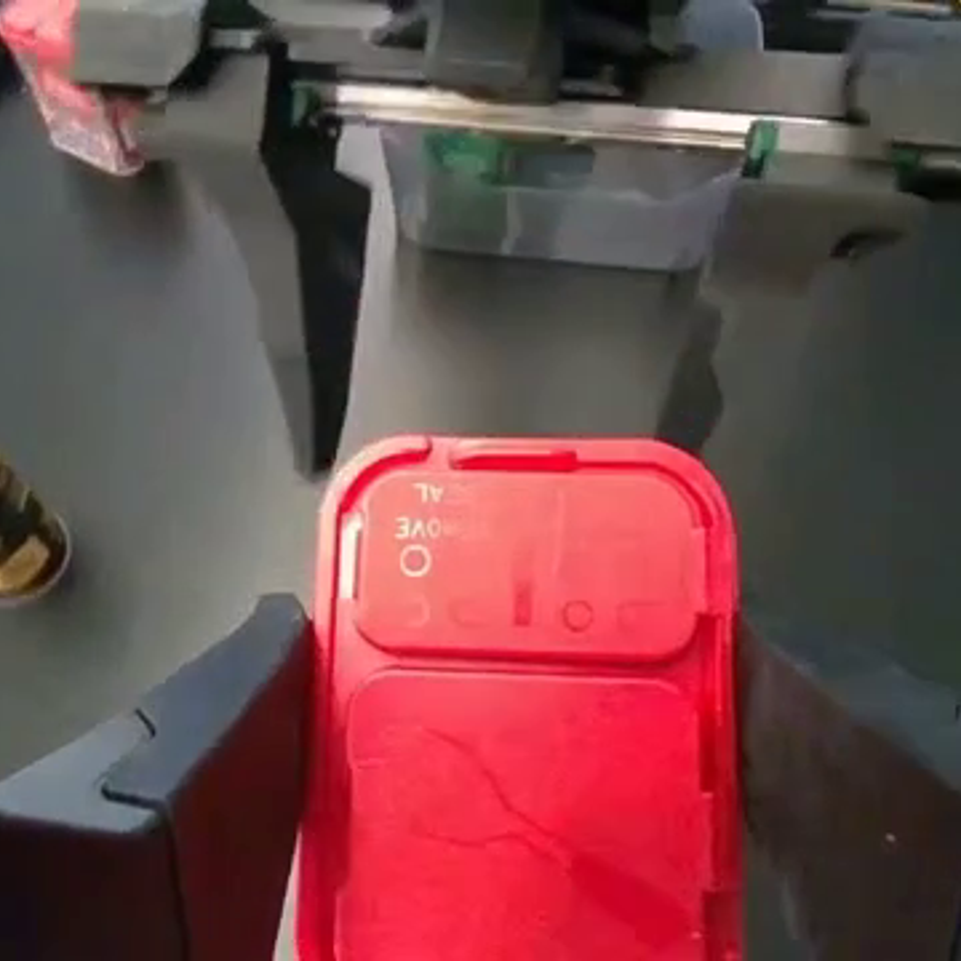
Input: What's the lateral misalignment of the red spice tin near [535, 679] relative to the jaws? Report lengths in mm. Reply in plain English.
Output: It comes to 2mm to the right.
